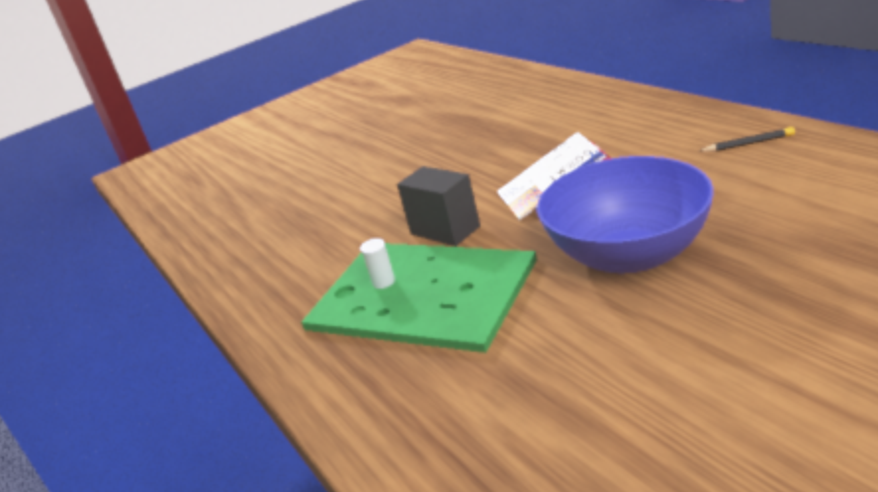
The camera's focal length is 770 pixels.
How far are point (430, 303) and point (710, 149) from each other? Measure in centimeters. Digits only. 39.9
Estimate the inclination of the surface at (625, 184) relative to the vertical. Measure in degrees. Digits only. 26
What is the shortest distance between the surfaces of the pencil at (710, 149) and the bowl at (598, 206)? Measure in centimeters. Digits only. 14.0
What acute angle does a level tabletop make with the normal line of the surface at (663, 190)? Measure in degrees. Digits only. 29
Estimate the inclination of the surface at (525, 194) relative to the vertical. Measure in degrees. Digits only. 69
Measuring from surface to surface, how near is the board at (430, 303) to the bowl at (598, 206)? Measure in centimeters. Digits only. 2.9
